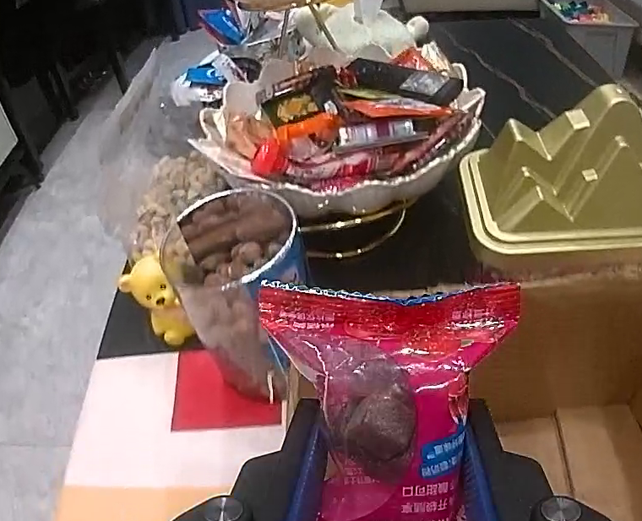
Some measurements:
The camera's distance to the spot at pixel (489, 239) is greater than its distance to the spot at pixel (323, 366) by 9.9 inches.
The scene depth at the spot at pixel (95, 287) is 46.8 inches.
The spot at pixel (2, 114) is farther from the camera than the spot at pixel (480, 295) by 49.7 inches.
From the viewpoint of this photo, the spot at pixel (87, 359) is 40.5 inches away.
From the viewpoint of this photo, the spot at pixel (610, 343) is 11.3 inches away.
The vector from the spot at pixel (323, 366) to the spot at pixel (489, 239) has a length of 11.1 inches.
The straight-line distance between the spot at pixel (95, 287) and the spot at pixel (2, 114) is 28.4 inches.
